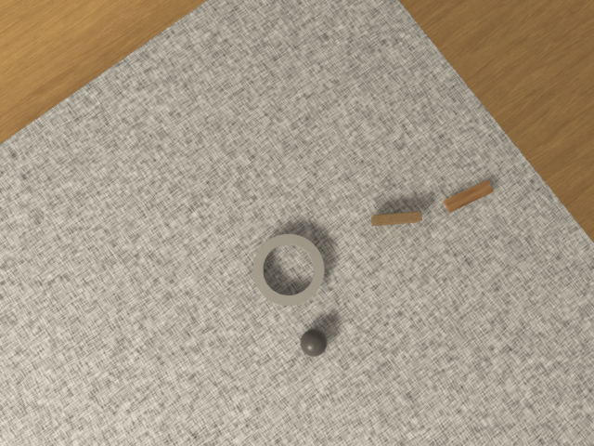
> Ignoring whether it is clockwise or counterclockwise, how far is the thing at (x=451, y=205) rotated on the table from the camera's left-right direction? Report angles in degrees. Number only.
25
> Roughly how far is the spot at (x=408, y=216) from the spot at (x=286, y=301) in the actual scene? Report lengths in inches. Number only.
9
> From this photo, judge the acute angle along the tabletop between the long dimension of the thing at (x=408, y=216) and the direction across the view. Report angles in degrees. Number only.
5
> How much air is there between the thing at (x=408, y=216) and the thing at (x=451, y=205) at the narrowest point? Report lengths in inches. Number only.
2
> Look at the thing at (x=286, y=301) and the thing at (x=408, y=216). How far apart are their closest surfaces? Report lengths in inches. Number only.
4
